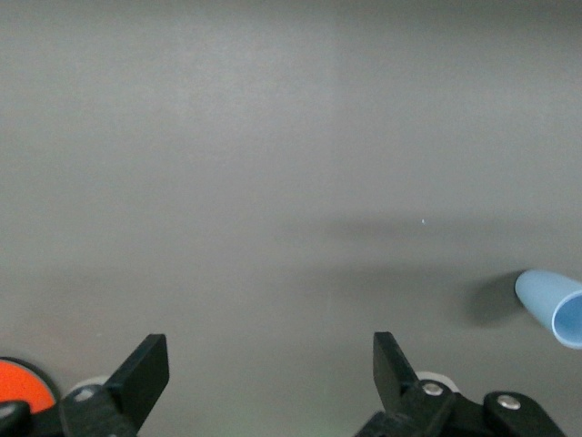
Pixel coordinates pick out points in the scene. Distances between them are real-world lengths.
distance from pixel [245, 106] to pixel [334, 311]: 336 millimeters.
pixel [179, 35] depth value: 471 millimeters.
pixel [123, 99] camera distance: 492 millimeters.
pixel [296, 368] z distance from camera: 581 millimeters.
